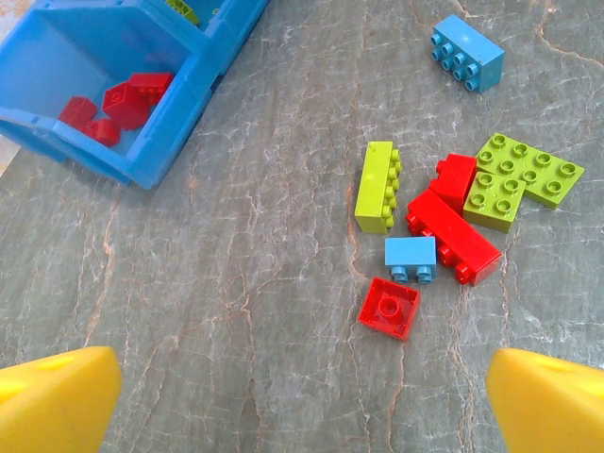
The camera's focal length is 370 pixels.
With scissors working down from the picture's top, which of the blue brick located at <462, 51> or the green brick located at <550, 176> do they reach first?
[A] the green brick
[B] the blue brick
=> [B]
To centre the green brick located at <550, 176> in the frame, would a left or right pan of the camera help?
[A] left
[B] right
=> [B]
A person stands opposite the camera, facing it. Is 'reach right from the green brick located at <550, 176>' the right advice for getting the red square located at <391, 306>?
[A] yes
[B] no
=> [A]
